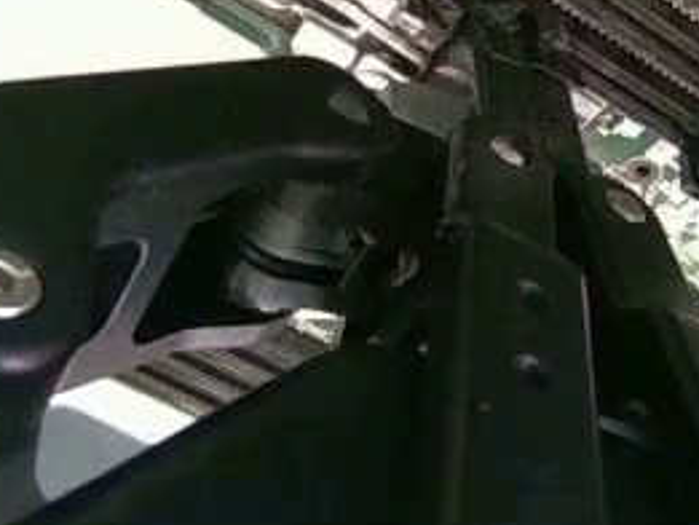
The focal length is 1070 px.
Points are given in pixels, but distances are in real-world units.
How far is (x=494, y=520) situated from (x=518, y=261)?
3.1 centimetres

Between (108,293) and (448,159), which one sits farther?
(448,159)

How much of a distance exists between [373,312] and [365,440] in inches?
1.29

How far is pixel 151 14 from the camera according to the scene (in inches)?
6.06

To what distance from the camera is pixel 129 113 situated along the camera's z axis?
9.3cm

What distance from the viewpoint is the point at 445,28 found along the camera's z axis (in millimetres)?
154

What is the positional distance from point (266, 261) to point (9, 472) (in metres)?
0.041

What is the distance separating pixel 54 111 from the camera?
0.089 meters

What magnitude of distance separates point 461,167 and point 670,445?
0.118 feet

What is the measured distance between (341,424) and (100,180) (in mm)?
27

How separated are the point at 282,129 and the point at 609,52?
0.068 metres

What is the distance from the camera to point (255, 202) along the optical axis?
107 millimetres

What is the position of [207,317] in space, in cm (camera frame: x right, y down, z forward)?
(-1.4, 0.5, 10.7)

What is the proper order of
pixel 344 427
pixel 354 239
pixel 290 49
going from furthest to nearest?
pixel 290 49 > pixel 354 239 > pixel 344 427

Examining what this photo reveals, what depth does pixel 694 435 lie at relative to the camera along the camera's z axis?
8.5 centimetres

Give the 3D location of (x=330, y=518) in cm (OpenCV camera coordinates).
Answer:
(-0.1, 1.7, 7.2)

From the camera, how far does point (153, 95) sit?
0.097m

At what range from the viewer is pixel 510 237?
3.82 inches

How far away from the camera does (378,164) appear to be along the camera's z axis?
111mm

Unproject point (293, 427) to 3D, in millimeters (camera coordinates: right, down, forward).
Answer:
(-4, 11, 78)

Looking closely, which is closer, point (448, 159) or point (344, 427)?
point (344, 427)

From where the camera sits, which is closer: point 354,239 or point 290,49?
point 354,239

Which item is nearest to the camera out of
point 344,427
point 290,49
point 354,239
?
point 344,427
